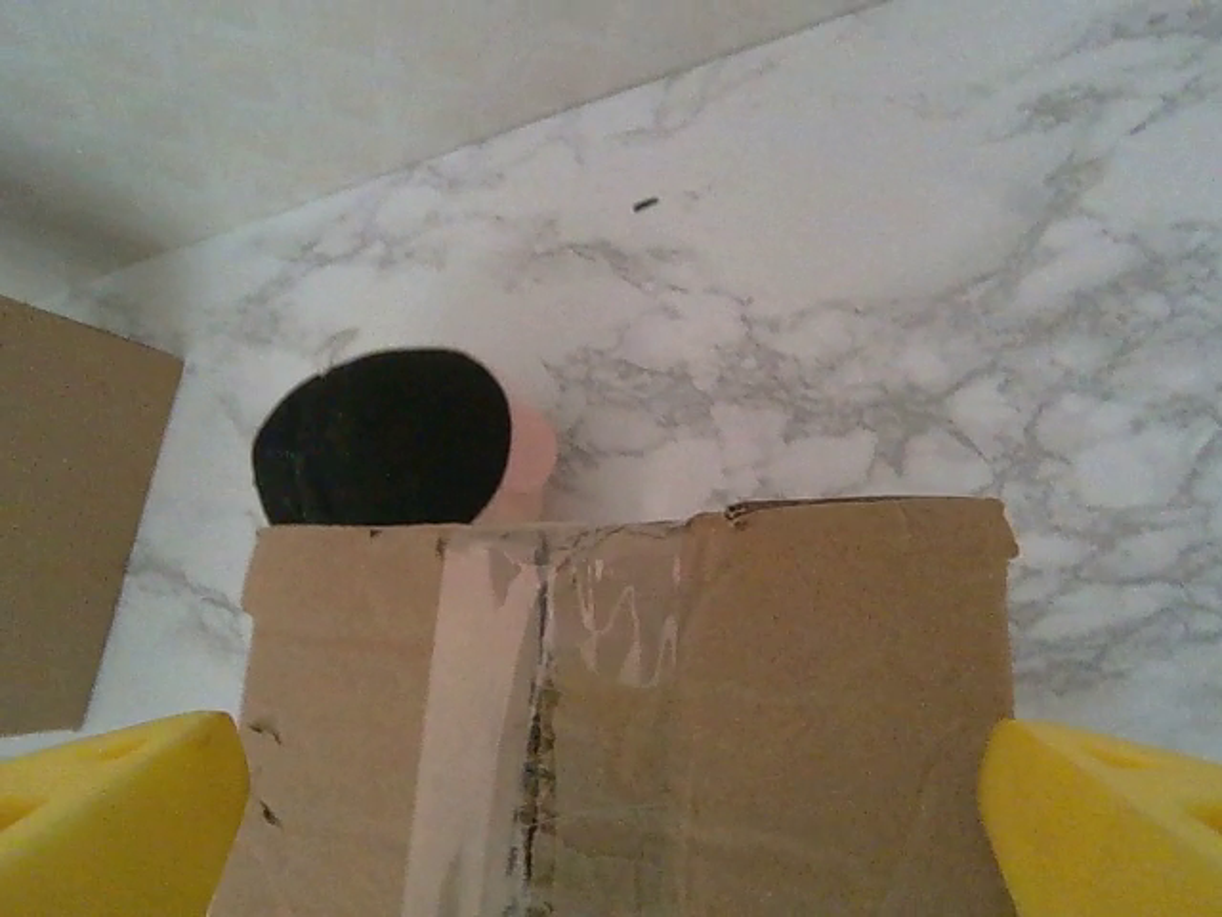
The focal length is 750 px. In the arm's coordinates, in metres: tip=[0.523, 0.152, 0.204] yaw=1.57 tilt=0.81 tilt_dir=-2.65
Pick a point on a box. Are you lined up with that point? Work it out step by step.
Box: pixel (732, 711)
Spot straight below the gripper: (680, 741)
Offset right in the picture ~ 0.008 m
Offset up in the picture ~ 0.004 m
Picture right, in the arm's axes = (cos(yaw), sin(yaw)) = (cos(1.57), sin(1.57)) = (0.001, 1.000)
Picture up, in the arm's axes = (-sin(yaw), cos(yaw)) = (-1.000, 0.001)
Move = offset right * picture right + offset up * picture up = 0.008 * (0.001, 1.000) + 0.004 * (-1.000, 0.001) = (-0.004, 0.008) m
New position = tip + move = (0.523, 0.152) + (-0.004, 0.008) = (0.519, 0.160) m
Length of the move = sqrt((-0.004)**2 + 0.008**2) = 0.009 m
Lined up (within 0.02 m)? 0.009 < 0.02, so yes
